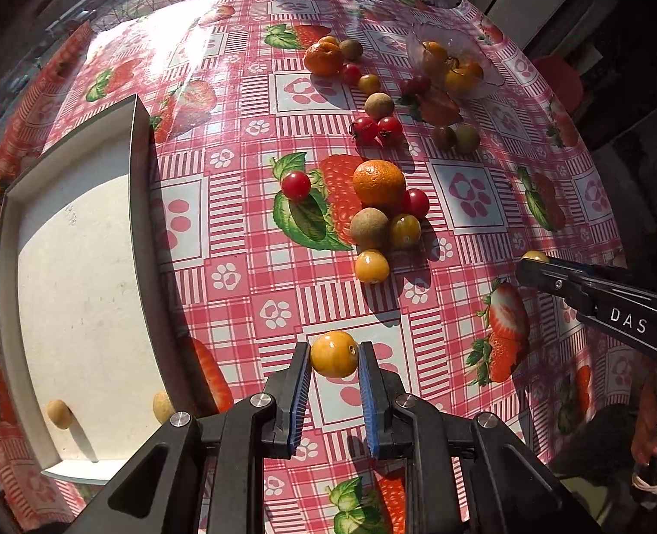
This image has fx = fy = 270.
farther from camera (the surface at <551, 357> vs the surface at <133, 289>): The surface at <551, 357>.
the surface at <453, 163> depth from viewpoint: 21.3 cm.
true distance the surface at <208, 425> to the surface at <122, 401>: 13.6 cm.
the surface at <416, 82> to the surface at <453, 163> straight line: 10.1 cm.
depth order the surface at <122, 401> vs the surface at <208, 425> - farther: The surface at <122, 401>.
the surface at <416, 82> minus the surface at <238, 163> depth: 3.5 cm.
